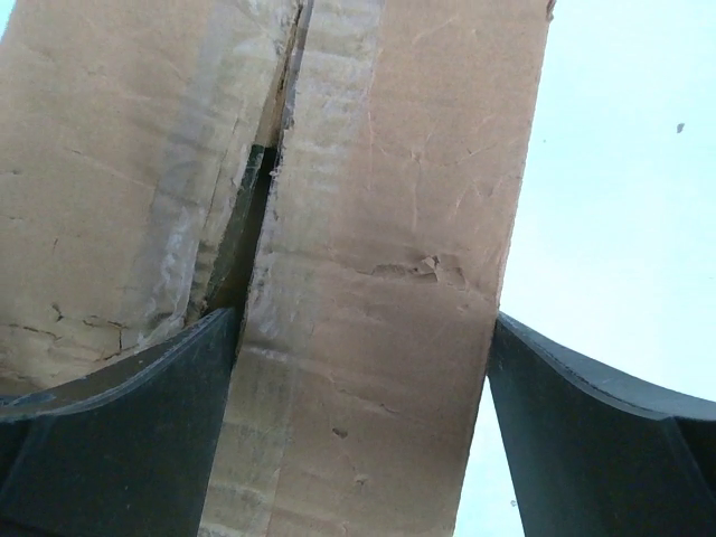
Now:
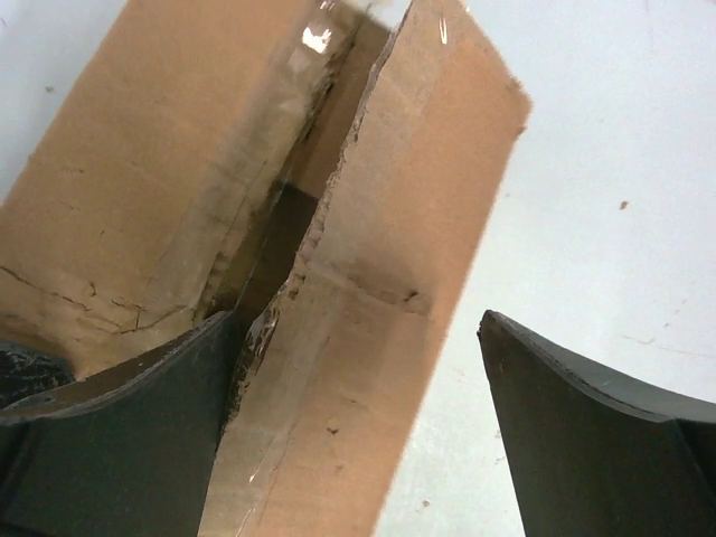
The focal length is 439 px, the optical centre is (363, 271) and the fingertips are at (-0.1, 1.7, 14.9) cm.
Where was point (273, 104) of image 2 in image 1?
[233, 48]
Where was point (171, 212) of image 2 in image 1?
[134, 203]
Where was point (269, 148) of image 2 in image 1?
[238, 103]
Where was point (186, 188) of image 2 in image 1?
[146, 171]
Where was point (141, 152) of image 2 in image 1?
[84, 137]
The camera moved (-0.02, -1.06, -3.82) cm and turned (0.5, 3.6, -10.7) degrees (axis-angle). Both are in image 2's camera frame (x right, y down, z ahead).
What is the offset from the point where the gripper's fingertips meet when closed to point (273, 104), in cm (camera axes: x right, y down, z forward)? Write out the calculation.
Same point in image 1: (233, 48)
Lens distortion: small
Corrected for the turn = (233, 48) rotated by (-0.5, -3.6, 10.7) degrees = (248, 26)
Parallax in y = 26 − 104 = -78 px
Pixels from centre = 26 − 271 = -245 px
Depth = (focal length × move down − pixels from centre × move ahead) ÷ parallax = (439 × (-1.06) − (-245) × (-3.82)) ÷ (-78) = (-465.34 − 935.9) ÷ (-78) = -1401.24 ÷ (-78) = 18.0 cm
Right of the camera = (x − centre x) × depth ÷ focal length = (273 − 363) × 18.0 ÷ 439 = -3.7 cm
Down from the camera = (y − centre y) × depth ÷ focal length = (104 − 271) × 18.0 ÷ 439 = -6.8 cm
From the fingertips = (right, down, depth) − fingertips = (-3.7, -6.8, 18.0) − (-0.1, 1.7, 14.9) = (-3.6, -8.5, 3.1) cm
Between the fingers? no
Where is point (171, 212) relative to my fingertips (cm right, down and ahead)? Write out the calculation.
Same point in image 1: (134, 203)
Lens distortion: small
Corrected for the turn = (134, 203) rotated by (-0.5, -3.6, 10.7) degrees = (115, 159)
Parallax in x = 115 − 171 = -56 px
Pixels from centre = 115 − 363 = -248 px
Depth = (focal length × move right − pixels from centre × move ahead) ÷ parallax = (439 × (-0.02) − (-248) × (-3.82)) ÷ (-56) = (-8.78 − 947.36) ÷ (-56) = -956.14 ÷ (-56) = 17.1 cm
Right of the camera = (x − centre x) × depth ÷ focal length = (171 − 363) × 17.1 ÷ 439 = -7.5 cm
Down from the camera = (y − centre y) × depth ÷ focal length = (212 − 271) × 17.1 ÷ 439 = -2.3 cm
From the fingertips = (right, down, depth) − fingertips = (-7.5, -2.3, 17.1) − (-0.1, 1.7, 14.9) = (-7.4, -4.0, 2.2) cm
Between the fingers? no
